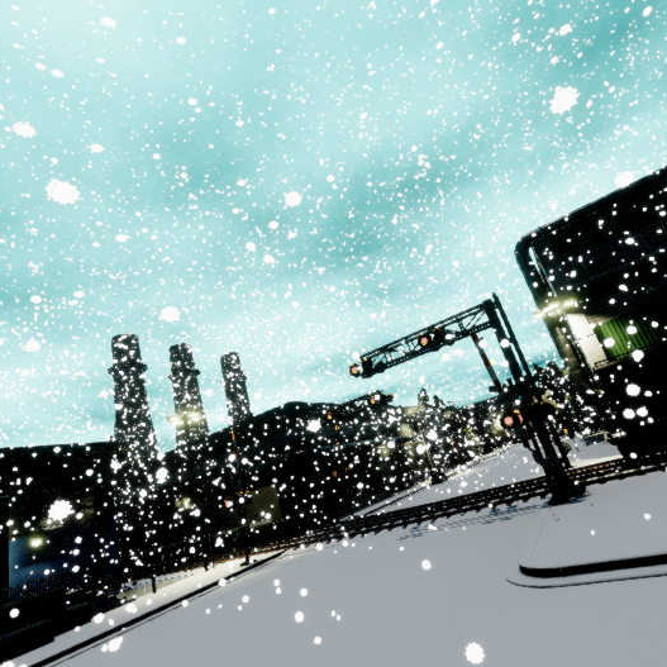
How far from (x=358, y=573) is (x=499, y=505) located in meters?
8.59

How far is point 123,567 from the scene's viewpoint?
4196 centimetres

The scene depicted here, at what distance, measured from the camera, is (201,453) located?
1673 inches

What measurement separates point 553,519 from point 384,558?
651 centimetres

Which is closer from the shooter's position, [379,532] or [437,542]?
[437,542]

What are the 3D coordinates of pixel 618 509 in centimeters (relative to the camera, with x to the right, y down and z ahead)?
(873, 544, 1220)

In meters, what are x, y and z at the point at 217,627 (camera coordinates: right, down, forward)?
(-3.68, 9.35, 12.56)

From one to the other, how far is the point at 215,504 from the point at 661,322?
1367 inches

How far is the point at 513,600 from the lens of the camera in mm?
8319

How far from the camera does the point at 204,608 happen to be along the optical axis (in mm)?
15788

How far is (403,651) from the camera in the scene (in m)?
7.41

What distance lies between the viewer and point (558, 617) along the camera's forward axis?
7068 mm

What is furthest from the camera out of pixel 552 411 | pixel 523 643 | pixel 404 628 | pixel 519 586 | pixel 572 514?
pixel 552 411

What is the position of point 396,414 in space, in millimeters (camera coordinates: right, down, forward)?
(9105, 11878, 57772)

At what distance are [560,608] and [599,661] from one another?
6.78ft

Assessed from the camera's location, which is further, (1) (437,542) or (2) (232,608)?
(1) (437,542)

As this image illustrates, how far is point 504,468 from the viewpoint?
141 ft

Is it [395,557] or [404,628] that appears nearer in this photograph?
[404,628]

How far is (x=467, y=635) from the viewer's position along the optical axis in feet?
23.9

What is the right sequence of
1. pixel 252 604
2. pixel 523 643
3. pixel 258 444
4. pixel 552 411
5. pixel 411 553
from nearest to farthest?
pixel 523 643 → pixel 252 604 → pixel 411 553 → pixel 552 411 → pixel 258 444

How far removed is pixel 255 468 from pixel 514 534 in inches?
1063

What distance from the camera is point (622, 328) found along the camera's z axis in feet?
82.4

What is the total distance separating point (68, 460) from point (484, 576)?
31.2 m
